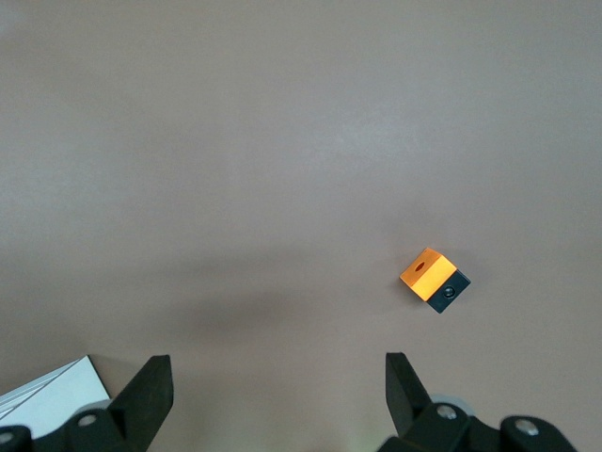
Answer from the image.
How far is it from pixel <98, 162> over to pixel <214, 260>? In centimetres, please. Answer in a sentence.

A straight line from pixel <98, 162> to pixel <214, 260> would be 26.4 centimetres long.

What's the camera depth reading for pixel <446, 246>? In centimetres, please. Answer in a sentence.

Seen from the camera, pixel <446, 246> lies at a depth of 63.4 centimetres.

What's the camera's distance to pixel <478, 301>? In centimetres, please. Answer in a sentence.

Measured from the camera, pixel <478, 301> is 64.5 centimetres away.

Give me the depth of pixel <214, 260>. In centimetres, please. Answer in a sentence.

The distance between the lens and pixel <214, 260> is 64.4 centimetres.

